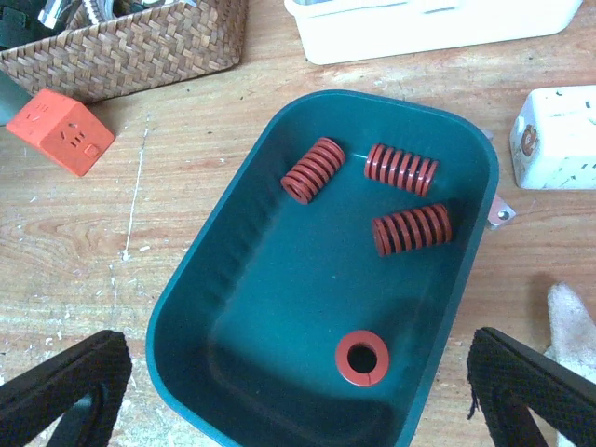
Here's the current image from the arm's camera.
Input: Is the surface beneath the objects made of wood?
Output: Yes, the surface is wooden.
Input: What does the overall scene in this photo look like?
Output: A teal tray holding a few reddish-brown coil-like parts sits on a worn wooden surface. Around it are a woven basket, an orange-red block, and some white objects. Two dark gripper fingers reach in from the lower corners.
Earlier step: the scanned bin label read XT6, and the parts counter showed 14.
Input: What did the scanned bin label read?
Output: The scanned bin label read XT6.
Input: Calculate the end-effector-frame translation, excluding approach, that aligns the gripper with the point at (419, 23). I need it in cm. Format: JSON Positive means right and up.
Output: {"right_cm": 10.8, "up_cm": 8.7}
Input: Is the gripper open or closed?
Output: It is open.
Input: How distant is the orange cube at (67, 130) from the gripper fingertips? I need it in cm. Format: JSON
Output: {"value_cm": 36.4}
